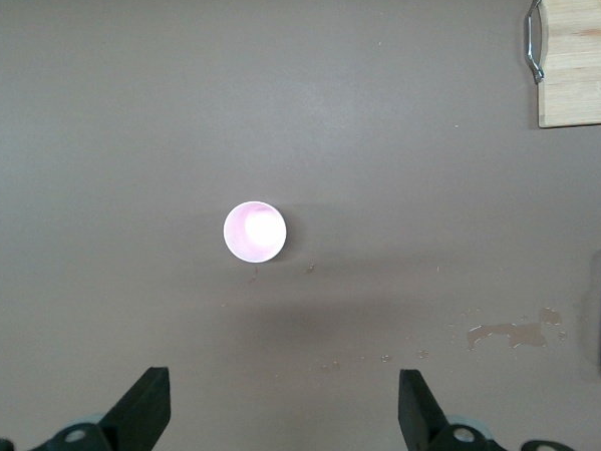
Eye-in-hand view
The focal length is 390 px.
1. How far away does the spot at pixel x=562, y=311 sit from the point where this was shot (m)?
about 0.554 metres
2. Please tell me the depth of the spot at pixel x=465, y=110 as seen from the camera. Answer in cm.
about 52.7 centimetres
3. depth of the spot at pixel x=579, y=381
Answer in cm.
about 56.5 centimetres
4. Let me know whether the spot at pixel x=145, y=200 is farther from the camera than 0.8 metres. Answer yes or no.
no
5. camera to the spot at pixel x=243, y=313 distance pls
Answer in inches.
about 22.7 inches
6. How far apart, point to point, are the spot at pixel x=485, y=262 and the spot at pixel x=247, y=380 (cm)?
about 39.4 centimetres
